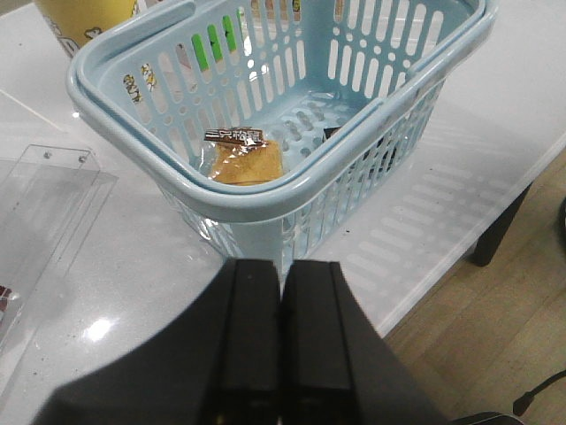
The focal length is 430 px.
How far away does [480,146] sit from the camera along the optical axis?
50.3 centimetres

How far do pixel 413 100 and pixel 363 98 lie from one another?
0.761 feet

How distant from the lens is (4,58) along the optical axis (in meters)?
0.666

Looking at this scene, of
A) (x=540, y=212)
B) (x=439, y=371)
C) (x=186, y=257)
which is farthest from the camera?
(x=540, y=212)

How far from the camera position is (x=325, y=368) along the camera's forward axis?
0.073m

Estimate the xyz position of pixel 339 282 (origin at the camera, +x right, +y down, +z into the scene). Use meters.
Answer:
(0.013, 0.021, 0.104)

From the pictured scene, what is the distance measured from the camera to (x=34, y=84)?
62.3 cm

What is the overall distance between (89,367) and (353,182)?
0.279 m

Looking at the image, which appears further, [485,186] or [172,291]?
[485,186]

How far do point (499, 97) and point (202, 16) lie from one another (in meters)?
0.377

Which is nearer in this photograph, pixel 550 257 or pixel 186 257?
pixel 186 257

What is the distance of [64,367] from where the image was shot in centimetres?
38.1

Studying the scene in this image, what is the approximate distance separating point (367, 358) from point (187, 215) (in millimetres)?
361

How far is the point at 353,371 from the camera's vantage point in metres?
0.073

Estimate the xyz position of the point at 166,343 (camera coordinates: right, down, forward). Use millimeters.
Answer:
(-21, 27, 77)

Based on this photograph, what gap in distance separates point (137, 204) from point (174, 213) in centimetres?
4.6

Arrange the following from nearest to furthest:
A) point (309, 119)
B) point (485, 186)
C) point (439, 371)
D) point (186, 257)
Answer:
point (186, 257), point (485, 186), point (309, 119), point (439, 371)

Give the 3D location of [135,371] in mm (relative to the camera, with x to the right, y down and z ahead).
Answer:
(-23, 28, 69)

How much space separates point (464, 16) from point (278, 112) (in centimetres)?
23.9

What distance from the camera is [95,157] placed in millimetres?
529

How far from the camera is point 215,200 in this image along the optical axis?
0.249m

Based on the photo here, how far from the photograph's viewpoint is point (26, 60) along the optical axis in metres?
0.660

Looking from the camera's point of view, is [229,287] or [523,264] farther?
[523,264]
